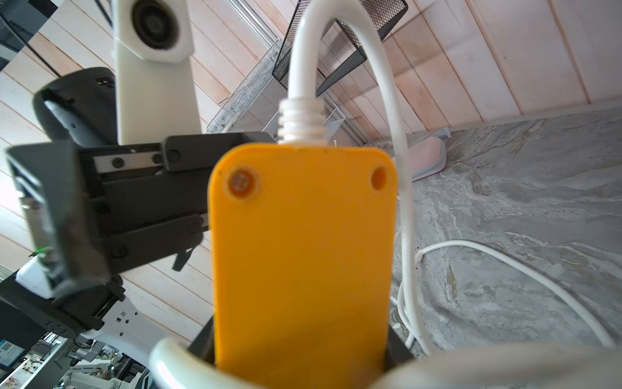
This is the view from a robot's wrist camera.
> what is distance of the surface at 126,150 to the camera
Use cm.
approx. 11.1 cm
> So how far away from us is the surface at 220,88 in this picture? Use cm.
approx. 73.2 cm
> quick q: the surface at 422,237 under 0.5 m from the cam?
yes
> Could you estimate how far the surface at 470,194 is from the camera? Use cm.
approx. 34.8 cm
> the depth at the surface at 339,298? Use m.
approx. 0.059 m
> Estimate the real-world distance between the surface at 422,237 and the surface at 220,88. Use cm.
approx. 71.7 cm
